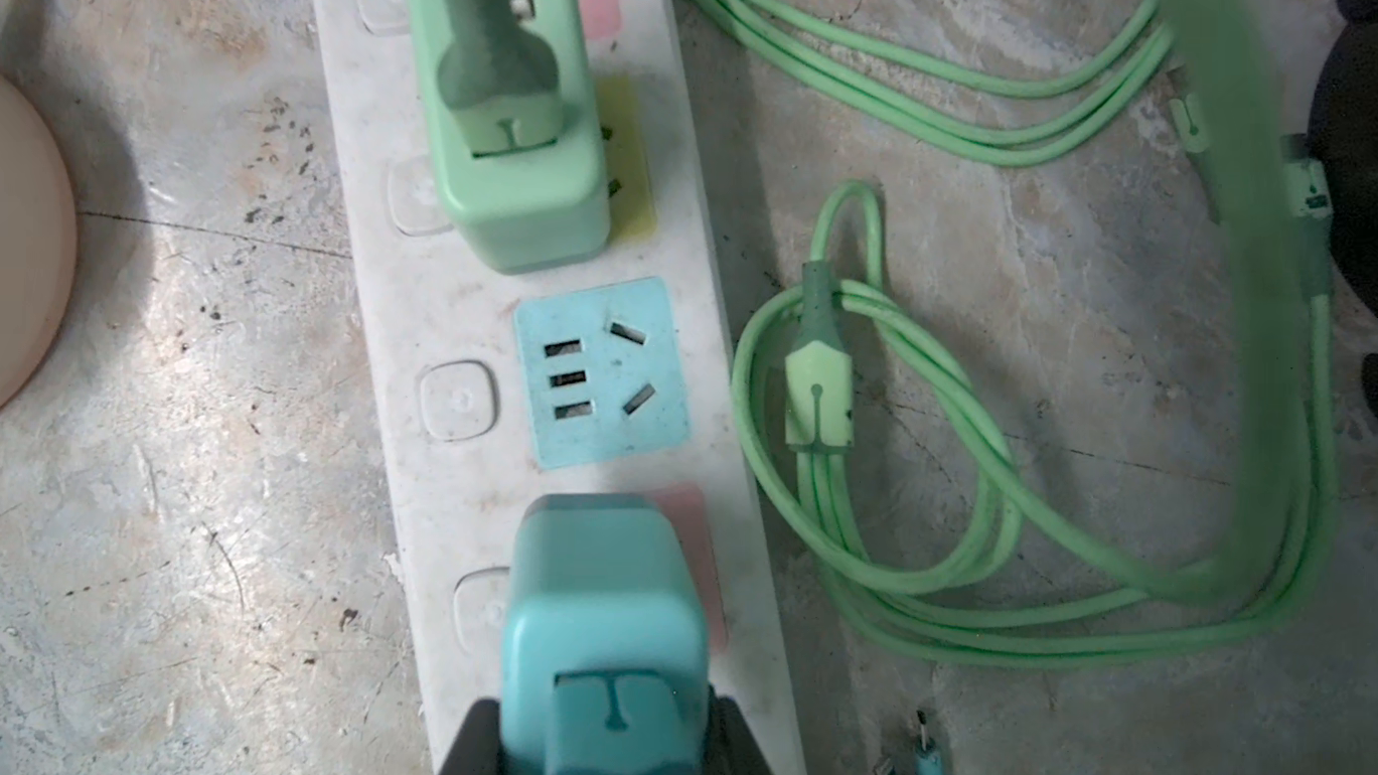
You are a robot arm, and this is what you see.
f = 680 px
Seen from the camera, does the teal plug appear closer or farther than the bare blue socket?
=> closer
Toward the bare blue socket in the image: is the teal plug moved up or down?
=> up
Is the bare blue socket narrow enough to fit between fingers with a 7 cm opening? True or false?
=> true
